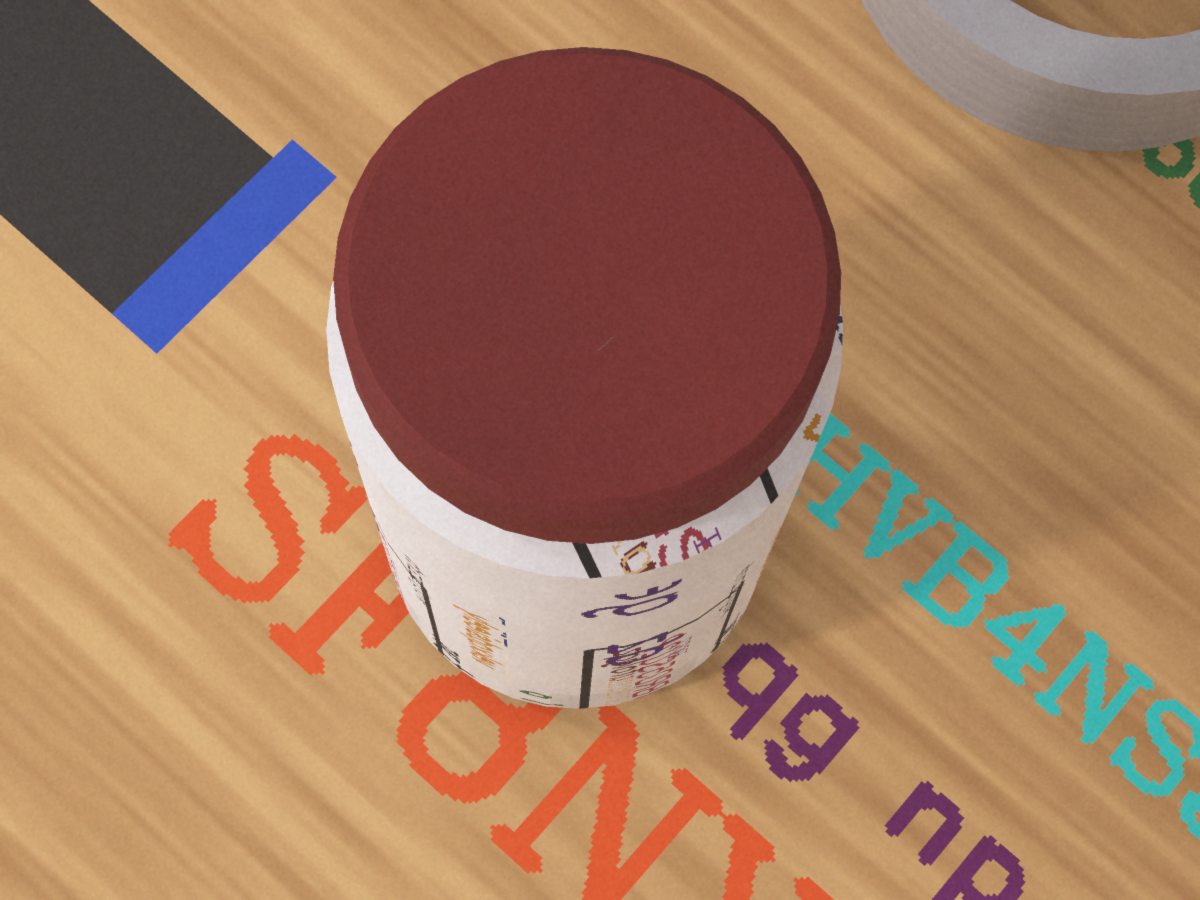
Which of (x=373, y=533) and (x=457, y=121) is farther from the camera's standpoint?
(x=373, y=533)

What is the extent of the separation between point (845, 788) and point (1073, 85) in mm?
134

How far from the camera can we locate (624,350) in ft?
0.801

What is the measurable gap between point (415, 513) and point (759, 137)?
0.064m

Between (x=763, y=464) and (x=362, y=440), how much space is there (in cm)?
5.2

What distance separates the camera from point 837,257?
0.250 metres

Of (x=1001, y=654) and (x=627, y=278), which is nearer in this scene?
(x=627, y=278)

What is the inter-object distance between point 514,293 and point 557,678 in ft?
0.316

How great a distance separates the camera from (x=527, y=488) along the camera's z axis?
239 mm

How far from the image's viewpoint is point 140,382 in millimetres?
372

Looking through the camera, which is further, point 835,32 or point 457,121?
point 835,32

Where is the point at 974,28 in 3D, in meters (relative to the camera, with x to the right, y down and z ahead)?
(0.069, -0.077, 0.371)

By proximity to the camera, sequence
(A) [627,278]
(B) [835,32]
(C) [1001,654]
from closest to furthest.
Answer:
(A) [627,278] < (C) [1001,654] < (B) [835,32]

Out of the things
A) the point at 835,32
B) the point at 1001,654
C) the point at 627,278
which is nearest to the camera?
the point at 627,278

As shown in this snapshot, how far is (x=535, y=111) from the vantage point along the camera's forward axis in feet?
0.830

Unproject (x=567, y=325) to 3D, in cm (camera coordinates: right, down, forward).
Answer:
(-0.4, -1.5, 24.5)

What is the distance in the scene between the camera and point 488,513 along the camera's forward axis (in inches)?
9.68

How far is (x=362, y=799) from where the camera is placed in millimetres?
351

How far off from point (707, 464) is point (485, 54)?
17.6 centimetres

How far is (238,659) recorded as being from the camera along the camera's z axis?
0.358 metres

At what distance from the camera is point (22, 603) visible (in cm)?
36.0

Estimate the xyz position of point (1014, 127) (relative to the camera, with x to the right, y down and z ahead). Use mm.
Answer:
(80, -62, 388)

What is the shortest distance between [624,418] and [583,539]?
1.7cm
